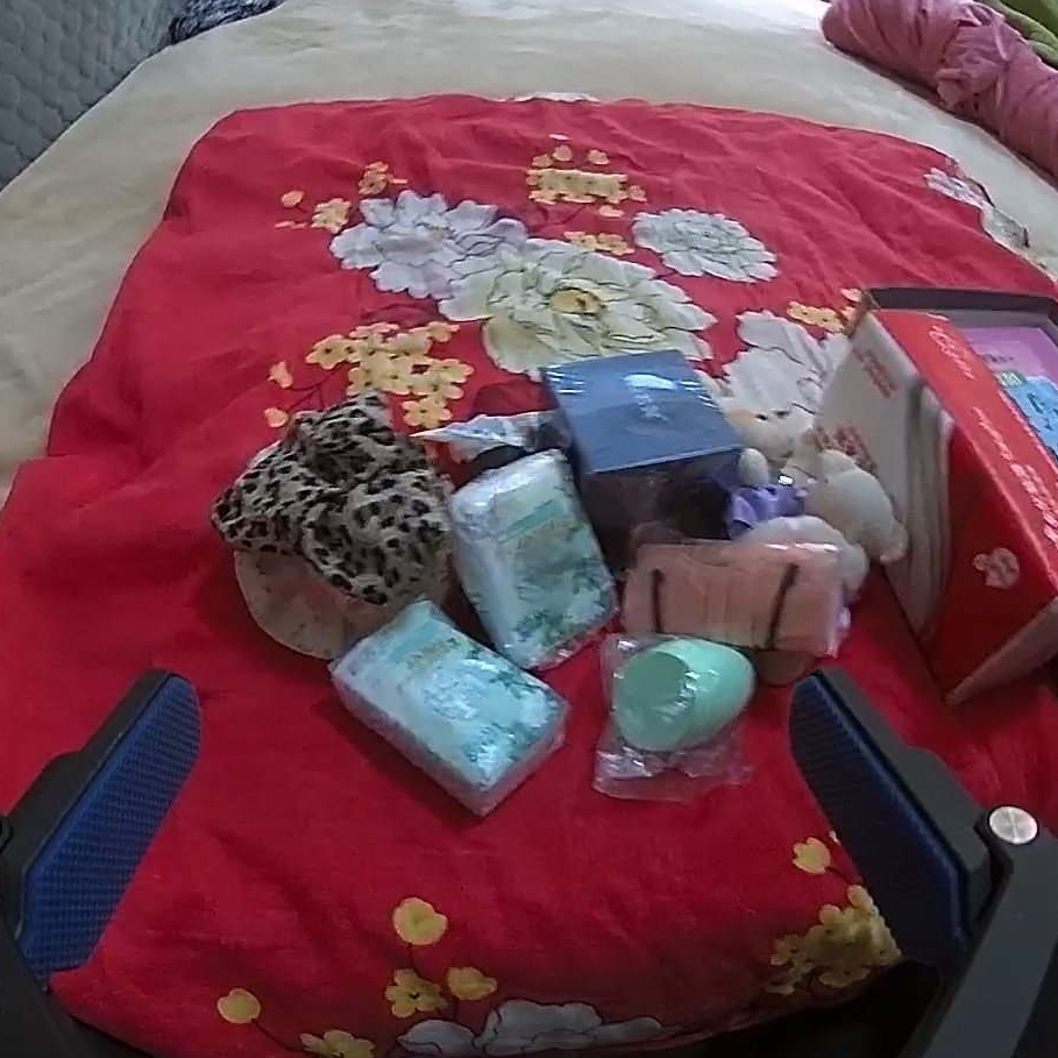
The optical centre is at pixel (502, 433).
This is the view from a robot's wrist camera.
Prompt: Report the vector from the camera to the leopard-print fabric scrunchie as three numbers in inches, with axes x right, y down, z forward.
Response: (-2.2, 0.4, 10.2)

